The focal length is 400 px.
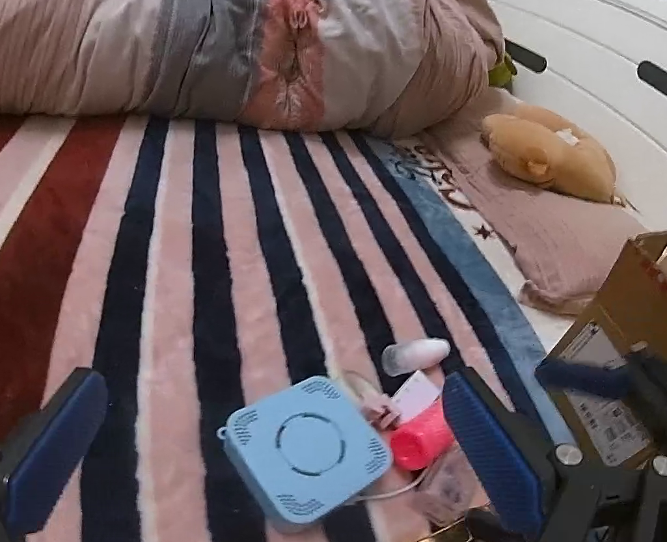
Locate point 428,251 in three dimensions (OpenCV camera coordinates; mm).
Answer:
(116, -23, 476)

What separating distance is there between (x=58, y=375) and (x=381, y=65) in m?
0.562

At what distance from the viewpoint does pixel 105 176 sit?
38.4 centimetres

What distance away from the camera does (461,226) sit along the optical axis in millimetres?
553

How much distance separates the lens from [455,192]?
63.2 cm

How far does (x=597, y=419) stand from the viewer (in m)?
0.293

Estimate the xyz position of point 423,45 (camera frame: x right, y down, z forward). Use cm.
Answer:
(15.1, -34.5, 54.0)

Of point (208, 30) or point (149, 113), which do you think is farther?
point (149, 113)

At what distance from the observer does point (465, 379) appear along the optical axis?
10.7 cm

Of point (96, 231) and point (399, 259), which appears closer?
point (96, 231)

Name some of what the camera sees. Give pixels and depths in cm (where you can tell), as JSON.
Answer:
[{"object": "tan plush toy", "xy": [550, 155], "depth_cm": 54.1}, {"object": "red-pink cylinder", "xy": [420, 438], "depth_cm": 23.3}, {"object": "cardboard box", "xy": [648, 328]}, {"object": "striped blanket", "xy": [173, 269], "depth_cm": 31.8}, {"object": "white capsule", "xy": [414, 355], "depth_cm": 31.6}, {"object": "rolled duvet", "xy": [147, 35], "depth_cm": 40.3}]

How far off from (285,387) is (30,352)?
0.182 meters

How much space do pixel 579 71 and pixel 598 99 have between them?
103mm

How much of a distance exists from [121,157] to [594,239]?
633mm

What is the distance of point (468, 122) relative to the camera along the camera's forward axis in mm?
718

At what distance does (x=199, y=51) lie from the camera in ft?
1.483

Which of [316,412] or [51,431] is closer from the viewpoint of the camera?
[51,431]

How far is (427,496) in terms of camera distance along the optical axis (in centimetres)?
22.2
